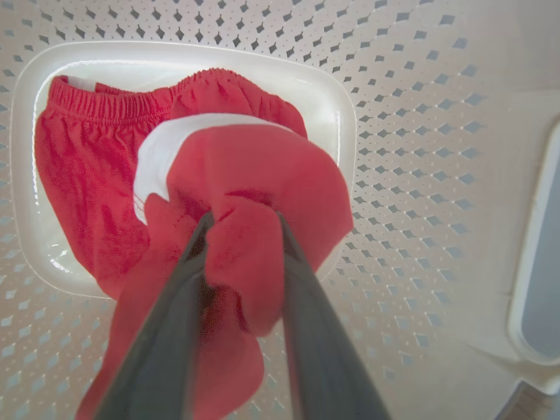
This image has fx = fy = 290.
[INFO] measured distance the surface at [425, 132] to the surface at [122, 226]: 0.196 m
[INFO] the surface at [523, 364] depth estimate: 0.125 m
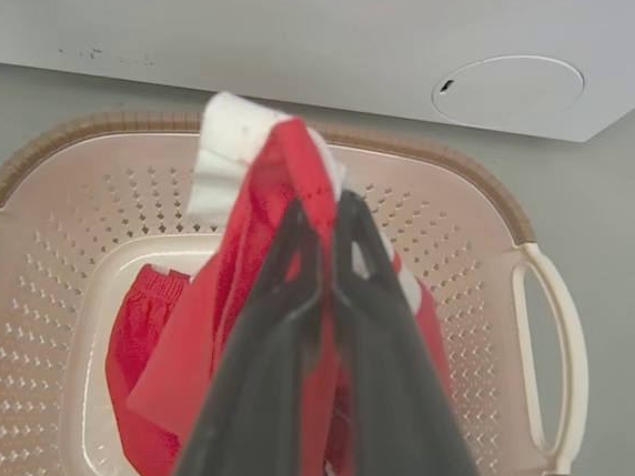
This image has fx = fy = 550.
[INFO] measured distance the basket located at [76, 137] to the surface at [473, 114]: 0.310 m
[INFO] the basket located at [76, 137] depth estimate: 0.291 m
